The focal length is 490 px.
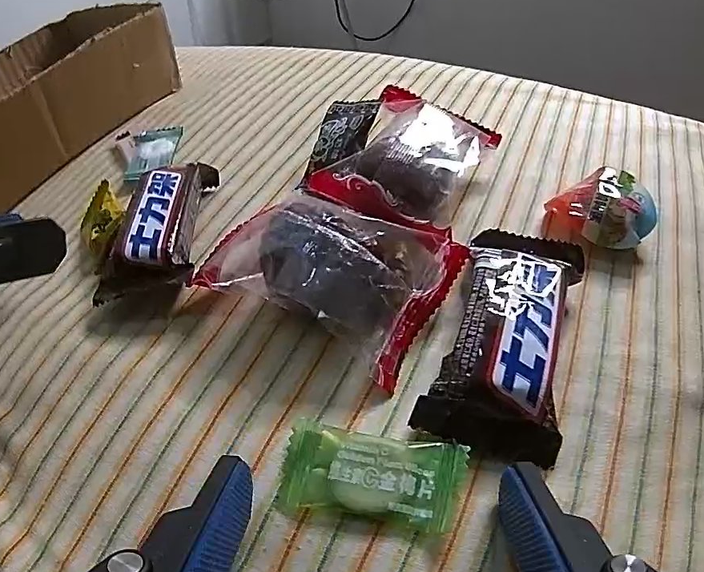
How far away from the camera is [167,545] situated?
0.248 feet

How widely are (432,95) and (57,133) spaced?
0.711ft

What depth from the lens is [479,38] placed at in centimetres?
57.4

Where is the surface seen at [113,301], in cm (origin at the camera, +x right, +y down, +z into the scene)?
(-9.3, 0.4, 17.6)

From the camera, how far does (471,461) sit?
123 mm

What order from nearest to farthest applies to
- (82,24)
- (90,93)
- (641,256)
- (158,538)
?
(158,538) → (641,256) → (90,93) → (82,24)

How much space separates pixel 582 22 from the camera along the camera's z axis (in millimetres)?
488

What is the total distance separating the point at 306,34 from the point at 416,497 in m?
0.717

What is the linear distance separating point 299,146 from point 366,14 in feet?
1.619

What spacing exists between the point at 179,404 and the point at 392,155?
4.34 inches

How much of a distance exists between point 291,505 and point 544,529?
0.066 metres

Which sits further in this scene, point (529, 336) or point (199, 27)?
point (199, 27)

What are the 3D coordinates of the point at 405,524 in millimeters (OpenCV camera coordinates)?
(13, 59, 112)

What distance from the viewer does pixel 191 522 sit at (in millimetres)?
83

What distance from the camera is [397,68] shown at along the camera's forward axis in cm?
29.0

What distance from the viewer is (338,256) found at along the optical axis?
0.147 m

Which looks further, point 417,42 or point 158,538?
point 417,42

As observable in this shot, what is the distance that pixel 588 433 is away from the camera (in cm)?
12.5

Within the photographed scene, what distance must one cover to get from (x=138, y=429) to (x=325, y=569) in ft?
0.236

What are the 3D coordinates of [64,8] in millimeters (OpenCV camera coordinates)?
(-301, -302, 395)

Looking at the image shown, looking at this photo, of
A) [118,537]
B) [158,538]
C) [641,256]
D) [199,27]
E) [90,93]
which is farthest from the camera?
[199,27]

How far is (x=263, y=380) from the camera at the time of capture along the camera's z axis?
148mm

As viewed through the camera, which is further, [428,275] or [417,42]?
[417,42]
